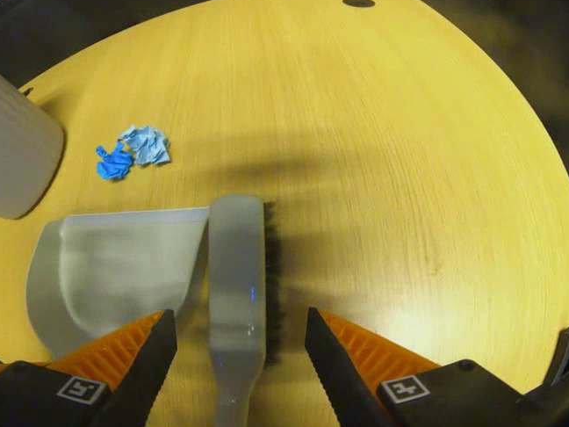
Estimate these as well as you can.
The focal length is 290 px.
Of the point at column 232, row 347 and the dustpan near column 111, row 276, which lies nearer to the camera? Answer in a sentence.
Of the point at column 232, row 347 and the dustpan near column 111, row 276, the camera is closer to the point at column 232, row 347.
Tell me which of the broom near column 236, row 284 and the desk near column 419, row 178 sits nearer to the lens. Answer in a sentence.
Between the broom near column 236, row 284 and the desk near column 419, row 178, the lens is nearest to the broom.
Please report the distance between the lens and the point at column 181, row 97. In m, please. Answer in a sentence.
From the lens, the point at column 181, row 97 is about 0.296 meters away.
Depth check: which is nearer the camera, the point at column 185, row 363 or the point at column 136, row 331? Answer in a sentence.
Of the point at column 185, row 363 and the point at column 136, row 331, the shallower in depth is the point at column 136, row 331.
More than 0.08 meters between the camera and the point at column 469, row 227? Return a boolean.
True
